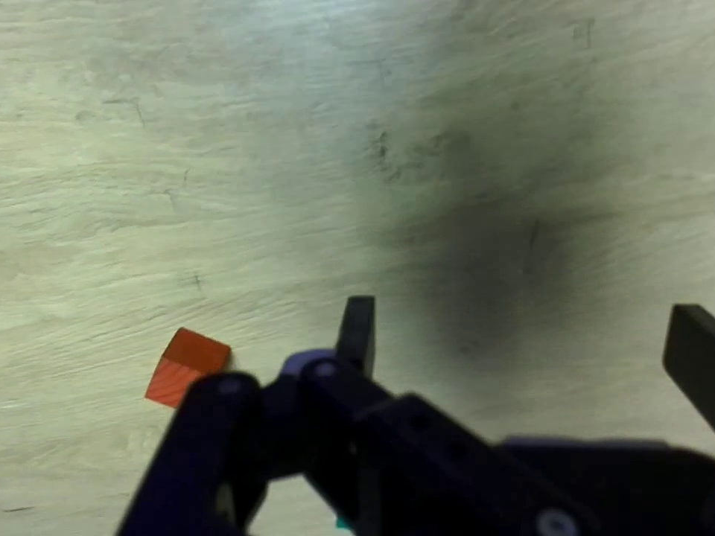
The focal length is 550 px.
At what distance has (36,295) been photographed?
0.412 m

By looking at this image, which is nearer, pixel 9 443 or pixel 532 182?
pixel 532 182

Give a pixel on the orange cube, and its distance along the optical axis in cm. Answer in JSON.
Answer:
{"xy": [184, 365], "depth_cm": 38.9}

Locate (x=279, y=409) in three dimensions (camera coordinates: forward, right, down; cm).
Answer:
(11.6, -1.6, 2.9)

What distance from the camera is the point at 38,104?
35.3 centimetres

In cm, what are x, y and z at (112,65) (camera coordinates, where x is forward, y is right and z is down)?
(34.0, -14.4, -12.1)

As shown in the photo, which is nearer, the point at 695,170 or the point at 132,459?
the point at 695,170

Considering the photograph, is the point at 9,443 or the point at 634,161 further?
the point at 9,443

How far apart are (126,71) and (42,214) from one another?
4.63 inches

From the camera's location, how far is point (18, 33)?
1.103 feet

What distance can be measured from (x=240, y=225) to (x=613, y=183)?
253 millimetres

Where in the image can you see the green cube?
(342,524)

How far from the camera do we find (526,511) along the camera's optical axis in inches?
2.81

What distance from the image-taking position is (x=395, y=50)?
32.6 cm

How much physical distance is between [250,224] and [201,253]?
0.042 metres

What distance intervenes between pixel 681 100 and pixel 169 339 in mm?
391

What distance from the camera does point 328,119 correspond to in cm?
34.6

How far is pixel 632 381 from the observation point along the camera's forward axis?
0.423 meters

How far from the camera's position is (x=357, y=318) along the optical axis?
0.474 ft
